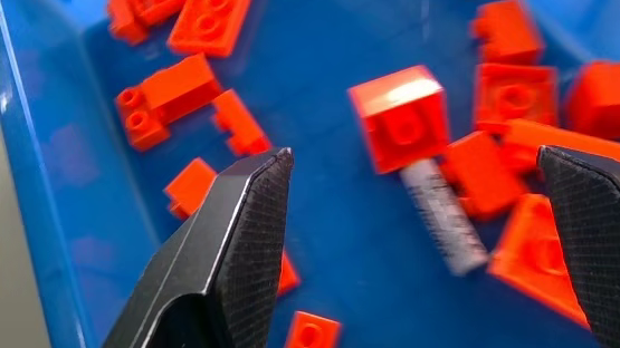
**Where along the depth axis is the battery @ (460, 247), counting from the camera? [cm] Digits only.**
15.1

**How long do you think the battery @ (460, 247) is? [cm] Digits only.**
4.3

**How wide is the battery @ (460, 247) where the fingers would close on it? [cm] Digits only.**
1.4

